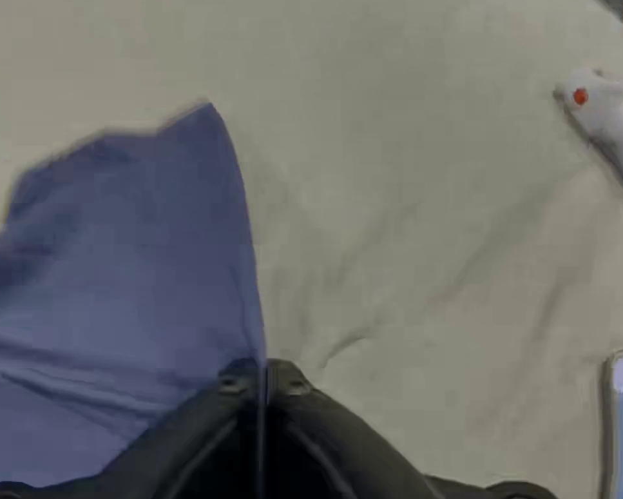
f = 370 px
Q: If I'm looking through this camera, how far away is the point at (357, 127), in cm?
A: 22.8 centimeters
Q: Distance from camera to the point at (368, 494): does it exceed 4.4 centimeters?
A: Yes
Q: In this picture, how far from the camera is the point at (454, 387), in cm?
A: 15.7 centimeters
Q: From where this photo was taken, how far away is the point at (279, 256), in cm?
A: 18.5 centimeters
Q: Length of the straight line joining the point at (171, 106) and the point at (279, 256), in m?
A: 0.144 meters
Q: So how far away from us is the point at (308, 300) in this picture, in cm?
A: 17.5 centimeters
